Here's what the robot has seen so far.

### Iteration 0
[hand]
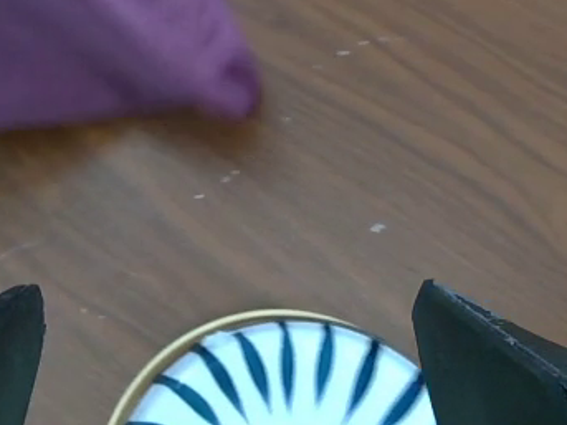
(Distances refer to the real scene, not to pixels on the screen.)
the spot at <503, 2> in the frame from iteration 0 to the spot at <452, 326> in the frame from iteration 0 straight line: 338mm

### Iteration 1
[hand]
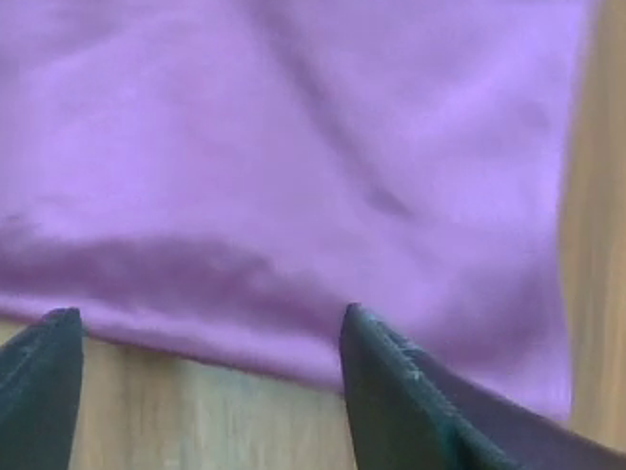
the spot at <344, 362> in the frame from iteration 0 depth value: 351mm
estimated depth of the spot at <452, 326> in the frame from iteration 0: 129mm
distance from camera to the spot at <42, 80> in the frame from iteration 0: 369mm
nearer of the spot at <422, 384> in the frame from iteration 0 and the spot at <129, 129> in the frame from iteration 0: the spot at <422, 384> in the frame from iteration 0
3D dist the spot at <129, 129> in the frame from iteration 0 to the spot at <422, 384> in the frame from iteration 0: 228mm
